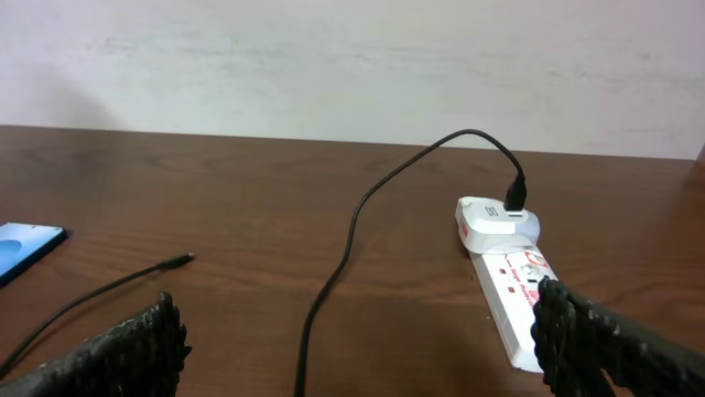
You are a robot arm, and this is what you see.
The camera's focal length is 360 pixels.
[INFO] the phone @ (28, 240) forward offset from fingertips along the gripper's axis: 23.3 cm
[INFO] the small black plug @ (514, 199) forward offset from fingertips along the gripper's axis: 23.4 cm
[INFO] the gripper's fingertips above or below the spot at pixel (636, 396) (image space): above
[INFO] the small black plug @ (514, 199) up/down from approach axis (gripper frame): 7.0 cm down
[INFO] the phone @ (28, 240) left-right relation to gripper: left
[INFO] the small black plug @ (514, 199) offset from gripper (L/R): 15.5 cm to the right
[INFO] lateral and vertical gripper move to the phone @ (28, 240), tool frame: 32.7 cm to the left; 11.8 cm down
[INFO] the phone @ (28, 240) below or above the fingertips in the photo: above
